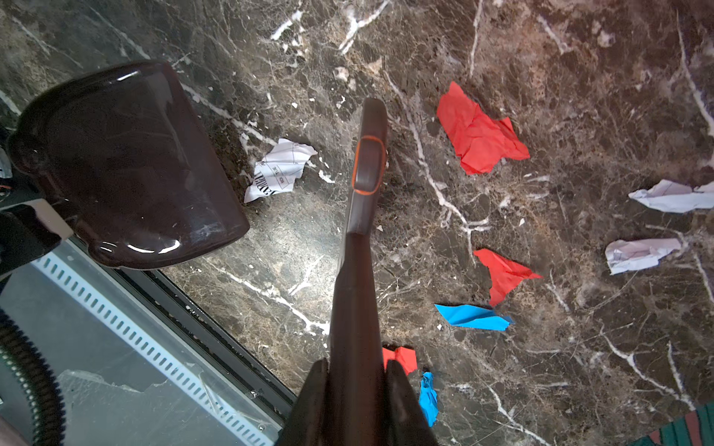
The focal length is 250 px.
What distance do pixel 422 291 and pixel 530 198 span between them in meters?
0.16

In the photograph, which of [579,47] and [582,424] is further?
[582,424]

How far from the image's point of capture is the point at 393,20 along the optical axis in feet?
0.82

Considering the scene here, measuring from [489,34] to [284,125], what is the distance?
226mm

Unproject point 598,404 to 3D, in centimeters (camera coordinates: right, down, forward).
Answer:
(33.9, 22.3, 34.5)

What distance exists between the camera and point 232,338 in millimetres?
360

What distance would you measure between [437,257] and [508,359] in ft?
0.56

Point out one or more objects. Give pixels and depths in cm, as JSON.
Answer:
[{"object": "dustpan", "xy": [127, 165], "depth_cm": 23.6}]

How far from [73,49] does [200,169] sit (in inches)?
8.03

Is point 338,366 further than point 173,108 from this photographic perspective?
No

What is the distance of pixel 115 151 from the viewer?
230 mm

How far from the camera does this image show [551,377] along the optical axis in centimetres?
33.9

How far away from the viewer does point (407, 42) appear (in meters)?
0.25

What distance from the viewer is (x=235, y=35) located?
263 millimetres

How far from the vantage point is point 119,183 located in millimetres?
238

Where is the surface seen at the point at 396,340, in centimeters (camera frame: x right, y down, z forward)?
(5.8, 13.9, 34.1)

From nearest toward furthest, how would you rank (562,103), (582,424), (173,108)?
(173,108)
(562,103)
(582,424)

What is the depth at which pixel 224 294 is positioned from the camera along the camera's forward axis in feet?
1.12
